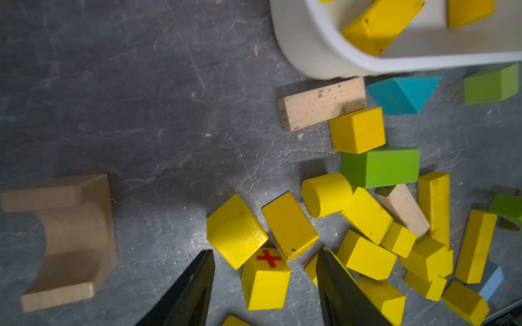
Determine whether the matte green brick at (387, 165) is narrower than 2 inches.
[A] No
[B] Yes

[B] Yes

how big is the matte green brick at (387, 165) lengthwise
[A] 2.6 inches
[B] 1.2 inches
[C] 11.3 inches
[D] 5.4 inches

[A] 2.6 inches

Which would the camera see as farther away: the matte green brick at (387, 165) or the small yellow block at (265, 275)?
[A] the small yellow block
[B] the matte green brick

[B] the matte green brick

